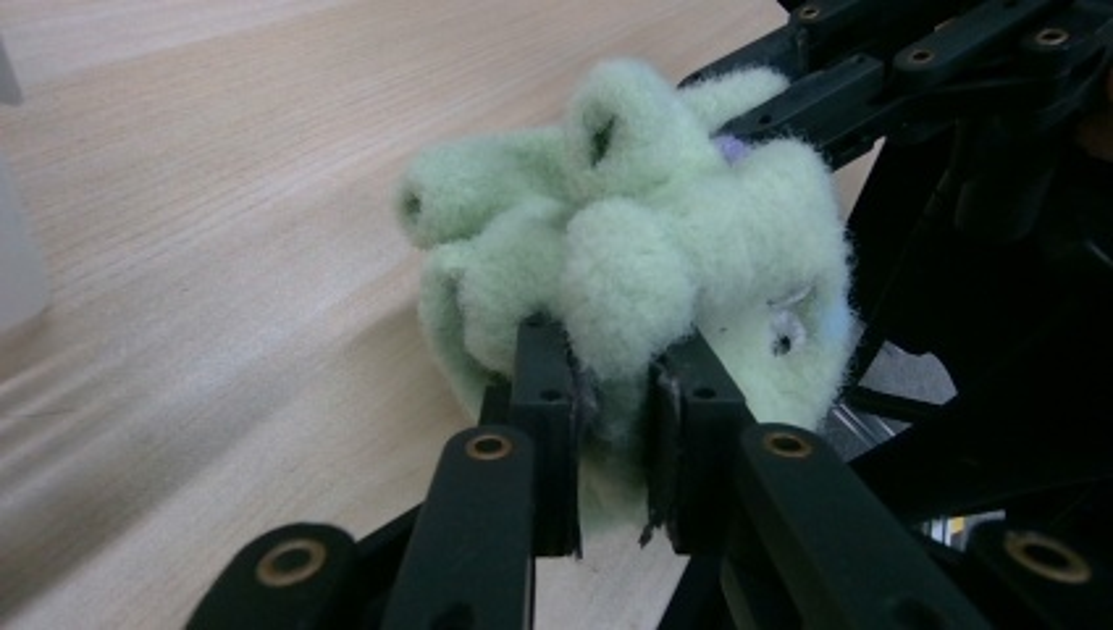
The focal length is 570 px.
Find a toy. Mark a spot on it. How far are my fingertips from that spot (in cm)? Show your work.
Where the fingertips would meet: at (605, 353), depth ~ 11.4 cm
Toy: at (615, 221), depth ~ 8.6 cm
Ahead = object depth - fingertip depth = 8.6 - 11.4 = -2.8 cm
Right of the fingertips ~ -0.1 cm
Down from the fingertips ~ -2.2 cm
Total distance = sqrt(ahead**2 + right**2 + down**2) = sqrt((-2.8)**2 + (-0.1)**2 + (-2.2)**2) = 3.6 cm
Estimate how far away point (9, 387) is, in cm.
10.0
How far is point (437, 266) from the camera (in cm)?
9.8
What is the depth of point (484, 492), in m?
0.061
